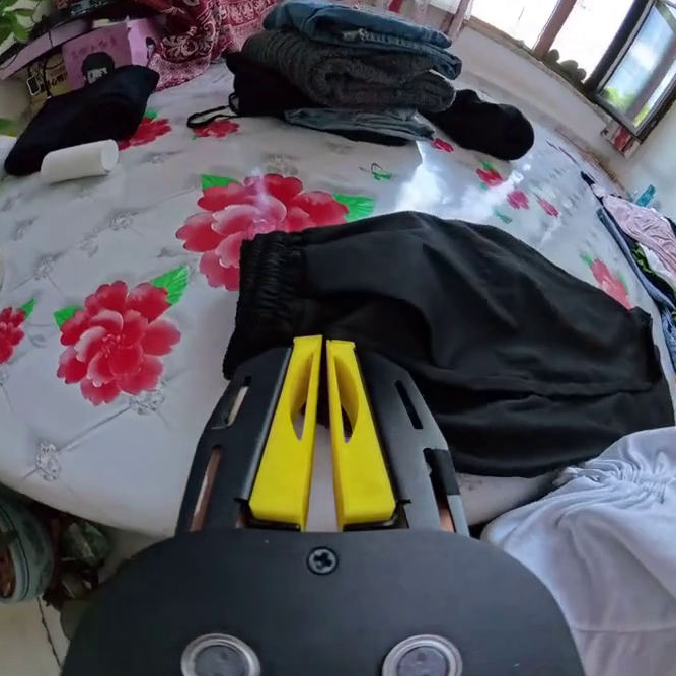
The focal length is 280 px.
**Is the point at (x=368, y=197) more distant from the camera than 70 cm? True or false?**
False.

**Could you estimate how far the point at (x=341, y=81) is from the camera? In cm, please.**
38.7 cm.

**Which one's further back, the point at (x=93, y=326) or the point at (x=130, y=194)?**
The point at (x=130, y=194).

**please estimate depth for the point at (x=283, y=217)
In cm, please.**
36.6 cm.

**What's the depth to the point at (x=292, y=105)? In cm, please.**
45.9 cm.

**Judging from the image, how far is the point at (x=93, y=326) from the point at (x=108, y=266)? In cm, please.**
8.7 cm.

**what depth is the point at (x=108, y=266) at
In cm, please.**
28.2 cm.

**Estimate the real-world distance between the point at (x=341, y=81) and the point at (x=130, y=194). In cm, please.**
40.6 cm.

